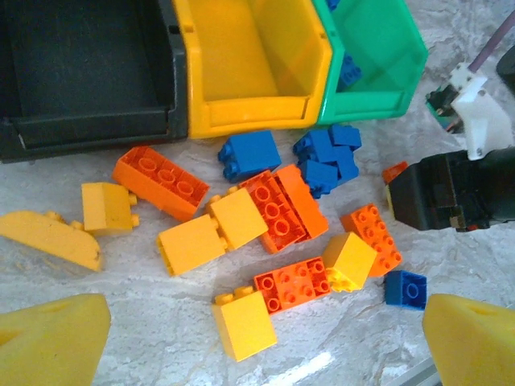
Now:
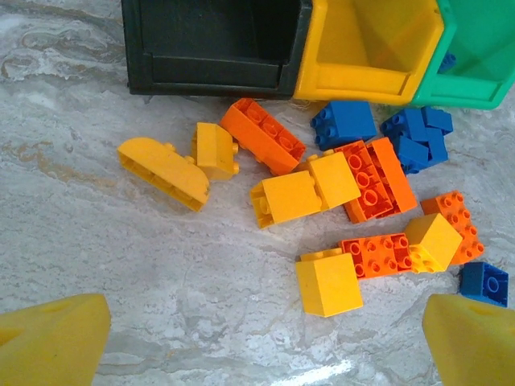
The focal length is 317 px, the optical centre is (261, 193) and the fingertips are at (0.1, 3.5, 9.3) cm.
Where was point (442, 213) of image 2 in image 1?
[358, 229]
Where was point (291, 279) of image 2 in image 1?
[208, 322]
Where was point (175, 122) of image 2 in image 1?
[68, 180]
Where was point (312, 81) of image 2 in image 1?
[205, 121]
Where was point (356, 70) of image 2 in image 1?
[251, 102]
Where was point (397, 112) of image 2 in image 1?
[306, 133]
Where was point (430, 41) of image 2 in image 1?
[322, 65]
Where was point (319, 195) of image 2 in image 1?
[223, 237]
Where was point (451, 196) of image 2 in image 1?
[365, 210]
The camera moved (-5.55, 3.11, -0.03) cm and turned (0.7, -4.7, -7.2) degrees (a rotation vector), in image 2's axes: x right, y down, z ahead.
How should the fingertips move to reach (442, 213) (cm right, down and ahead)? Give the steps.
Match in image 1: (358, 229)
Lens distortion: small
With the camera's turn undone = (358, 229) rotated by (-0.7, 4.7, 7.2) degrees = (382, 248)
Disparity in x = 382 − 442 = -60 px
Pixels from centre = 382 − 261 = 121 px
Depth = (focal length × move right − pixels from centre × move ahead) / disparity = (317 × (-5.55) − 121 × (-0.03)) / (-60) = (-1759.35 − (-3.63)) / (-60) = -1755.72 / (-60) = 29.3 cm
Right of the camera ≈ 17.0 cm
Down from the camera ≈ 1.9 cm
Offset = (right, down, depth) − fingertips = (17.0, 1.9, 29.3) − (0.1, 3.5, 9.3) = (16.9, -1.6, 20.0) cm
Would closing now pinch that exact spot? no
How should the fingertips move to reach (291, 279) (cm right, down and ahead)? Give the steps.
Match in image 1: (208, 322)
Lens distortion: small
With the camera's turn undone = (208, 322) rotated by (-0.7, 4.7, 7.2) degrees = (218, 319)
Disparity in x = 218 − 291 = -73 px
Pixels from centre = 218 − 261 = -43 px
Depth = (focal length × move right − pixels from centre × move ahead) / disparity = (317 × (-5.55) − (-43) × (-0.03)) / (-73) = (-1759.35 − 1.29) / (-73) = -1760.64 / (-73) = 24.1 cm
Right of the camera = (x − centre x) × depth / focal length = (291 − 261) × 24.1 / 317 = 2.3 cm
Down from the camera = (y − centre y) × depth / focal length = (279 − 193) × 24.1 / 317 = 6.5 cm
Offset = (right, down, depth) − fingertips = (2.3, 6.5, 24.1) − (0.1, 3.5, 9.3) = (2.2, 3.0, 14.8) cm
Would closing now pinch that exact spot? no
